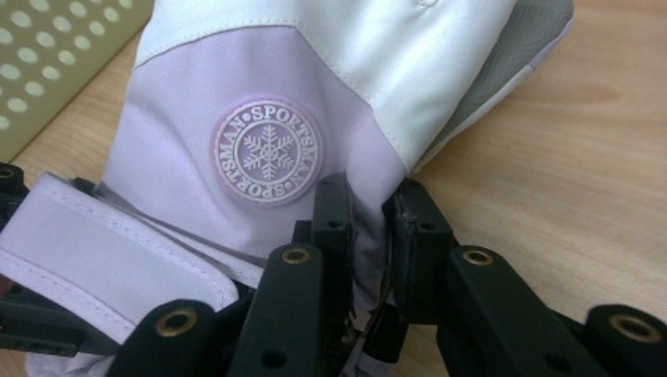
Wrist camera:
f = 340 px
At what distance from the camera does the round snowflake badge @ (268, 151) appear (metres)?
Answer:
about 0.090 metres
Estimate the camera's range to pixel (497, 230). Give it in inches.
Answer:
about 5.2 inches
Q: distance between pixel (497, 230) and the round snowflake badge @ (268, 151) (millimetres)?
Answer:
about 96 millimetres
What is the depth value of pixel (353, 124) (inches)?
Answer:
about 3.7 inches
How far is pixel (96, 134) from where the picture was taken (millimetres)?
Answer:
about 226 millimetres
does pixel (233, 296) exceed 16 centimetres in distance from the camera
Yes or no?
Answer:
no
